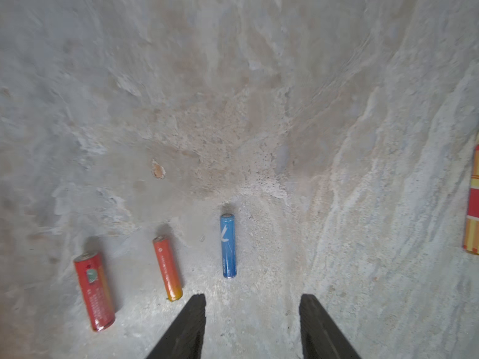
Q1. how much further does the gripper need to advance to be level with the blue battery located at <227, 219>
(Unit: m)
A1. About 0.062 metres.

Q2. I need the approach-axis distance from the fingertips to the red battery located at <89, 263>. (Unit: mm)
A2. About 35 millimetres.

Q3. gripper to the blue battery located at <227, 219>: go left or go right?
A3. Left.

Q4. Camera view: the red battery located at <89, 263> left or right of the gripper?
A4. Left.

